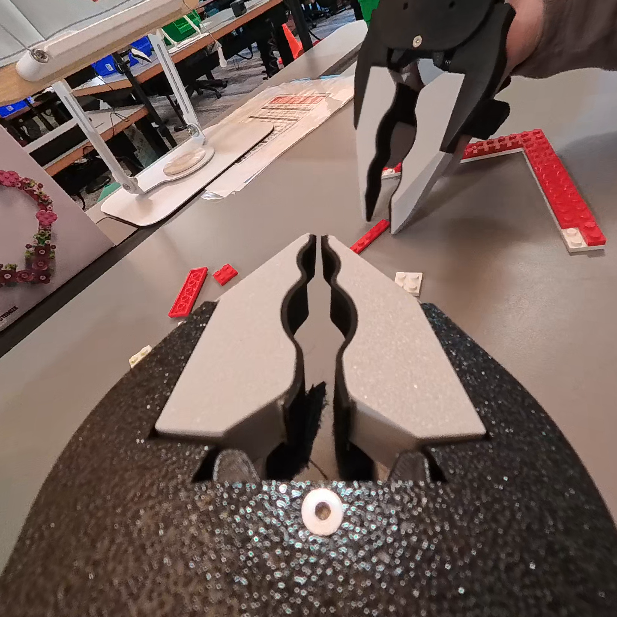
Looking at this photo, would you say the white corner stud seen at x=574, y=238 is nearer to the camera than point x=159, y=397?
no
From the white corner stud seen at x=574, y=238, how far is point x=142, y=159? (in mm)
2265 millimeters
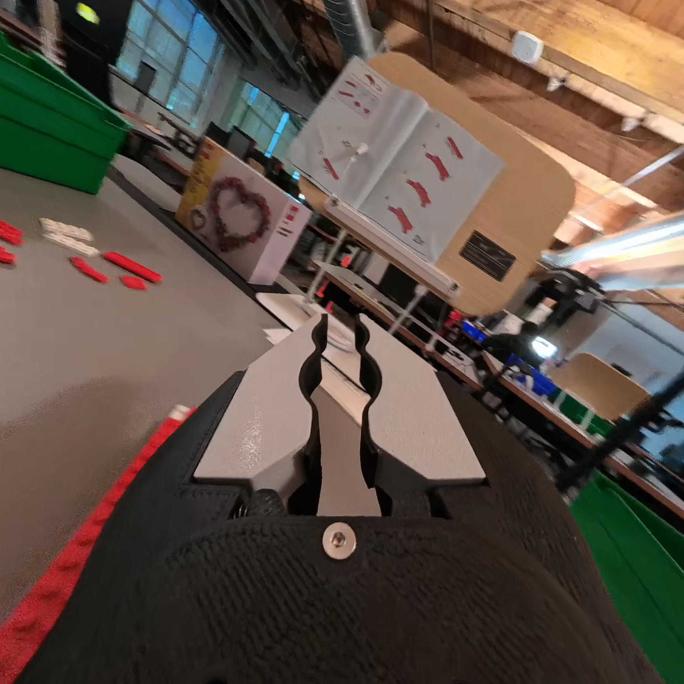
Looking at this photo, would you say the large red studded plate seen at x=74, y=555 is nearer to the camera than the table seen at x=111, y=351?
yes
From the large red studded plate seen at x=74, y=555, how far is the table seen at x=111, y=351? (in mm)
128 millimeters
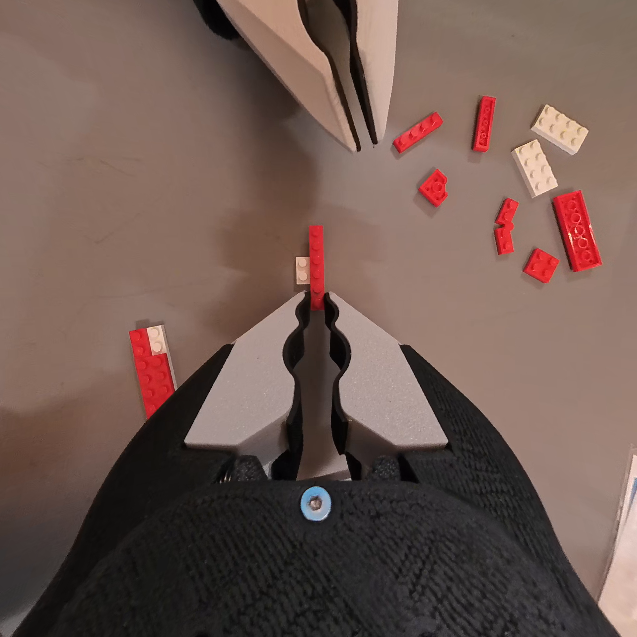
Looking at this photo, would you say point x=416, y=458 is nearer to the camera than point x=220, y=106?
yes
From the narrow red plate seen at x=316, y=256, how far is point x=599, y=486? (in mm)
227 millimeters
